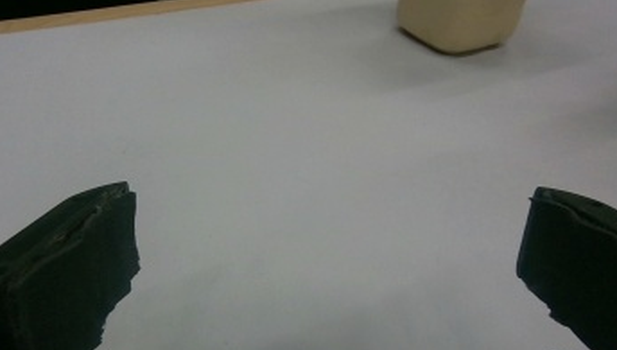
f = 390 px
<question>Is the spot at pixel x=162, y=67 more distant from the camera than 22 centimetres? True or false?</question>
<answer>True</answer>
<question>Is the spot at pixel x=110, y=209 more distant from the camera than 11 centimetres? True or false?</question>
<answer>False</answer>
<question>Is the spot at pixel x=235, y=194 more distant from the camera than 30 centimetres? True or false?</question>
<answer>False</answer>
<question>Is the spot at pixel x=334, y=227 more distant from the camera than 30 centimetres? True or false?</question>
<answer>False</answer>
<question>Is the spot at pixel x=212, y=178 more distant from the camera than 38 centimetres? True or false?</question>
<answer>False</answer>
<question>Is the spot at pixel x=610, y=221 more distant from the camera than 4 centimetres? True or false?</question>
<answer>True</answer>
